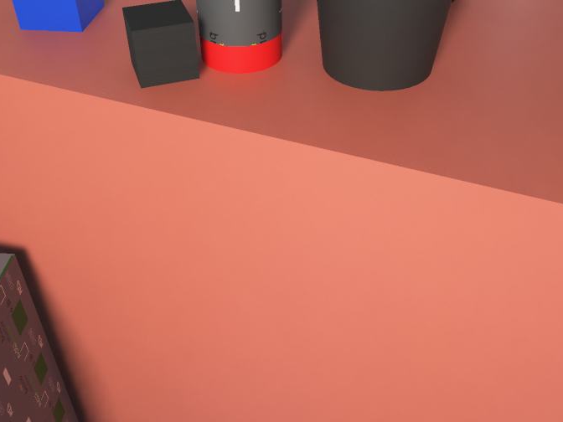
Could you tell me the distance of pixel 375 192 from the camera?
28.0 cm

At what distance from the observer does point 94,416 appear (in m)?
0.550

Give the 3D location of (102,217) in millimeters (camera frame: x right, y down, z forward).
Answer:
(-104, 4, 372)

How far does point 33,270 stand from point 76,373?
0.377 feet

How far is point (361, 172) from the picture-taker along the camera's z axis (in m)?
0.277

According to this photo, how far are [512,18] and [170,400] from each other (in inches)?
13.81

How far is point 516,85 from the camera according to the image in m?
0.318

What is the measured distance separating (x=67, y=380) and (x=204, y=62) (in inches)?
12.60

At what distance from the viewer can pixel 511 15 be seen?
1.261 feet

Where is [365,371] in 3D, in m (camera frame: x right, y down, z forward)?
(0.047, 0.090, 0.359)

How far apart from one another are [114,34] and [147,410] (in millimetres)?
291

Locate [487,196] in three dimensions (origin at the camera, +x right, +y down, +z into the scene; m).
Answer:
(0.083, -0.006, 0.259)

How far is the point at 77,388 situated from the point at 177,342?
6.25 inches

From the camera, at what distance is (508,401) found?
327 millimetres

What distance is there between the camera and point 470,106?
0.995 feet

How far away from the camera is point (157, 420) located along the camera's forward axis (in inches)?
19.89

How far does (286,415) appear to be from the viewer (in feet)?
1.385

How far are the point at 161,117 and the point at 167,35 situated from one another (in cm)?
4.0
